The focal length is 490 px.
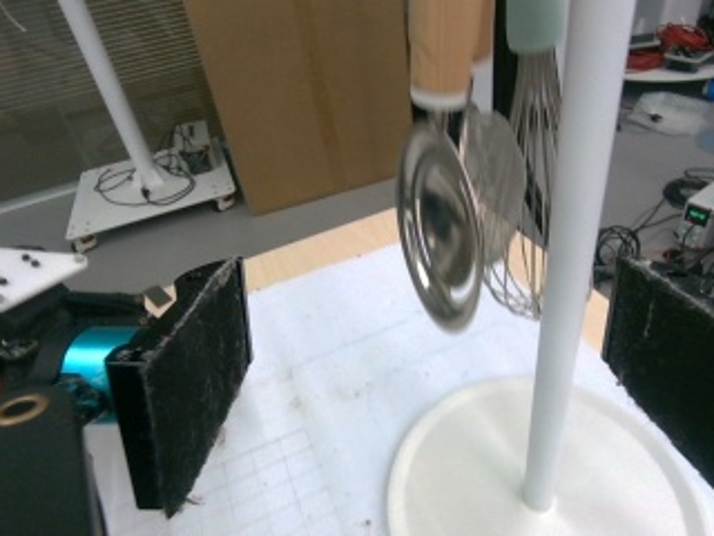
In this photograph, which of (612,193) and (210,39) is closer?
(210,39)

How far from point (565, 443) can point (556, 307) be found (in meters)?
0.195

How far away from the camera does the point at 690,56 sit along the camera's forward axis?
85.74 inches

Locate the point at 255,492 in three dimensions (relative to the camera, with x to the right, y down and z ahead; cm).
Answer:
(-7.8, 17.4, 37.9)

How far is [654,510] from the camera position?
308mm

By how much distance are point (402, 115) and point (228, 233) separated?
84.1cm

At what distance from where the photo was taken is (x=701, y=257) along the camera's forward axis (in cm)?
136.1

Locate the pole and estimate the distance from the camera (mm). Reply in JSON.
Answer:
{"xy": [574, 257], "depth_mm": 194}

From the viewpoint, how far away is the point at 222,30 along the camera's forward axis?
1586 mm

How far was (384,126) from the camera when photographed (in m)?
1.963

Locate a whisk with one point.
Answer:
[534,168]

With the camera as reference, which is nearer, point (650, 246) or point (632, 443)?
point (632, 443)

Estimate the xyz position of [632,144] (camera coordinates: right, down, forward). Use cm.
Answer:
(117.8, -53.0, 201.2)

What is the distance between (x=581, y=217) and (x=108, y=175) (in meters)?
2.527

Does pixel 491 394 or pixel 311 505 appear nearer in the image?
pixel 311 505

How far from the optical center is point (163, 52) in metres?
2.197

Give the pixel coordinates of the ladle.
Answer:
(442, 240)

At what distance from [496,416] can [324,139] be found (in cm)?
166.3

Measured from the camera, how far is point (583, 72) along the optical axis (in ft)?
0.508

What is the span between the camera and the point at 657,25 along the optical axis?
91.86 inches
